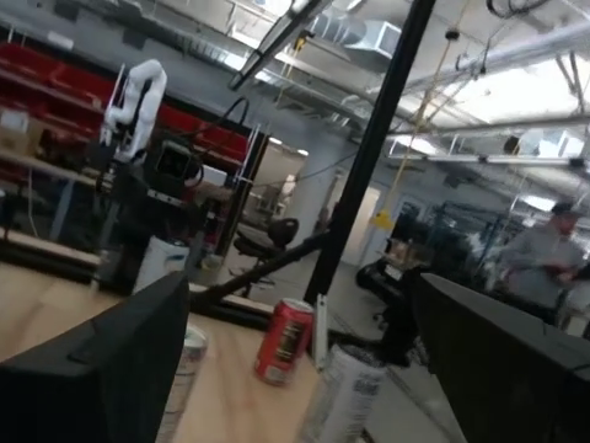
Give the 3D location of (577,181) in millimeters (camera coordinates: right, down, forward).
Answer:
(3096, -440, 4503)

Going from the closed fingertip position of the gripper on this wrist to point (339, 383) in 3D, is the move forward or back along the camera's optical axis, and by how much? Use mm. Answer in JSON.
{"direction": "forward", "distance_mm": 271}

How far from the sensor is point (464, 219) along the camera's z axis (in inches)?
189.91

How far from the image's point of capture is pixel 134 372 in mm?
65

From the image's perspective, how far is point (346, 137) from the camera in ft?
16.533

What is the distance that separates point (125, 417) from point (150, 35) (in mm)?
5194

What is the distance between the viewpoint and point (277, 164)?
4737 millimetres

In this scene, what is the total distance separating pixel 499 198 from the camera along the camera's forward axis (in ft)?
15.739

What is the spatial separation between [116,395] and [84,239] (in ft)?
11.832

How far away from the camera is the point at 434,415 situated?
289.5cm

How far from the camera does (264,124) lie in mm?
4770

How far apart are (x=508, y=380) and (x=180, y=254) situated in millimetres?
525

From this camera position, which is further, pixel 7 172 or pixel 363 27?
pixel 363 27

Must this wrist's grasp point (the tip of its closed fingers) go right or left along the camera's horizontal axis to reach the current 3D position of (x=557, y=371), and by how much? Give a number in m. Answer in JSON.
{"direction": "right", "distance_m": 0.039}

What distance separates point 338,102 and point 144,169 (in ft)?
14.986

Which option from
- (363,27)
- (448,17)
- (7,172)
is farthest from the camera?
(363,27)

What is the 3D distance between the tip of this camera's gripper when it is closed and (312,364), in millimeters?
682

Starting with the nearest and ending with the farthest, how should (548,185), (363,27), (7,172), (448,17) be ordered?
1. (7,172)
2. (448,17)
3. (363,27)
4. (548,185)

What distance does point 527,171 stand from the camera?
471.2cm

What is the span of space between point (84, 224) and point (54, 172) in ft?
2.765

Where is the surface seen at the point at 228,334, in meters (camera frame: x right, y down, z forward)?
(-0.125, 0.207, 0.727)

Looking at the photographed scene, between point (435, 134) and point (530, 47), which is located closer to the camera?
point (530, 47)

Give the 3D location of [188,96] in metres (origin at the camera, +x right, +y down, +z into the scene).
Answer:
(-1.264, -1.476, 4.653)

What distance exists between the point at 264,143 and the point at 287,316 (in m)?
3.900

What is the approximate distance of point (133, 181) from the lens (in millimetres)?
536

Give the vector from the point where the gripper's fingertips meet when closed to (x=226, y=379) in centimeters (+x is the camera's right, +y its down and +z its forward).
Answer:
(-10.3, 20.7, 45.4)
